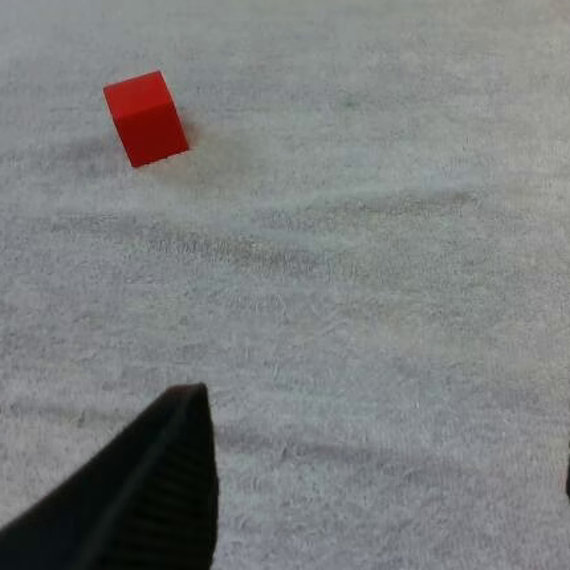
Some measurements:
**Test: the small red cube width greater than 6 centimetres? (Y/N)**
N

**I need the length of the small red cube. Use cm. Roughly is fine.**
6

